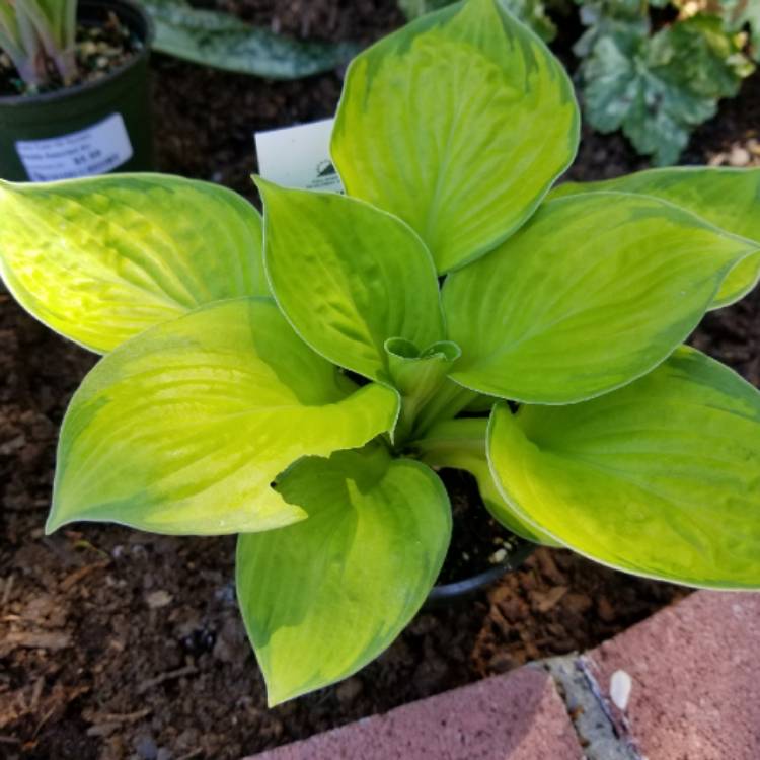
<question>Is the black plastic nursery pot near (x=480, y=578) more remote from the camera than the chartreuse hosta leaf near (x=206, y=423)?</question>
<answer>Yes</answer>
<question>Is the spot at (x=144, y=498) more remote from the camera than the spot at (x=735, y=182)?</question>
<answer>No</answer>
<question>Report the depth value at the spot at (x=171, y=411). Use centimeters.</question>
<answer>50.6</answer>
<question>how far between the chartreuse hosta leaf near (x=206, y=423) and the black plastic nursery pot near (x=480, y=578)
Use centimeters.</question>
<answer>16.3</answer>
<question>How far is the spot at (x=496, y=295) from me, looking through this camera, in centimeters?</question>
<answer>57.3</answer>
<question>How far are the spot at (x=496, y=295) and the spot at (x=171, y=411) from each other, in centimeters?</question>
<answer>14.8</answer>
